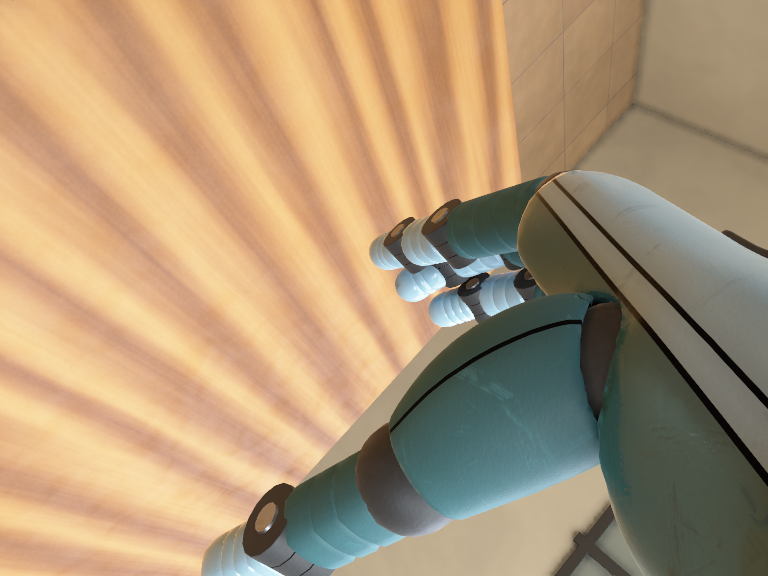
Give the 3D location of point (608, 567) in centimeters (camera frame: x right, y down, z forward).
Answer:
(71.5, 89.0, 188.4)

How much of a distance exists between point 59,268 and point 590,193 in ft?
0.889

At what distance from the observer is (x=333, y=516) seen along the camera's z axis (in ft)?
0.323

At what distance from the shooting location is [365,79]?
366mm

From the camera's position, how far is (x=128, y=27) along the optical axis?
0.253m

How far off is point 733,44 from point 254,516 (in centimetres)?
258.6

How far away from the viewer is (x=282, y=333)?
0.448m

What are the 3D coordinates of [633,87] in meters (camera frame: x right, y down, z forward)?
(1.116, -0.896, 2.646)

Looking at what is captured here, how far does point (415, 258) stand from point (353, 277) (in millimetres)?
312

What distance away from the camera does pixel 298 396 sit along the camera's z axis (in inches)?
20.23

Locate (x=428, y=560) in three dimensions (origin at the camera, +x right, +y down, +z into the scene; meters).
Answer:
(0.154, 0.945, 2.053)

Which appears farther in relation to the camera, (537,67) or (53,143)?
(537,67)

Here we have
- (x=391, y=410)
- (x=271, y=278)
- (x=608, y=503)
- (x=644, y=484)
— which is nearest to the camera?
(x=644, y=484)

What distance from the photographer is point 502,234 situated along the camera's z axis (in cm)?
13.1

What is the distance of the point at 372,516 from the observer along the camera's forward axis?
0.314ft

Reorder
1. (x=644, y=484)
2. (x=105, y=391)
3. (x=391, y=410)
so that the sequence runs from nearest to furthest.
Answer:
(x=644, y=484), (x=105, y=391), (x=391, y=410)

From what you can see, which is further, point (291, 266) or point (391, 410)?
point (391, 410)

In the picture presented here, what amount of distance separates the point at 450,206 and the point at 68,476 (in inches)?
13.23

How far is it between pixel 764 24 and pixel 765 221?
0.724 m

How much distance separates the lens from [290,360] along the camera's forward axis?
1.559 ft

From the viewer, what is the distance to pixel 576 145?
2551 millimetres
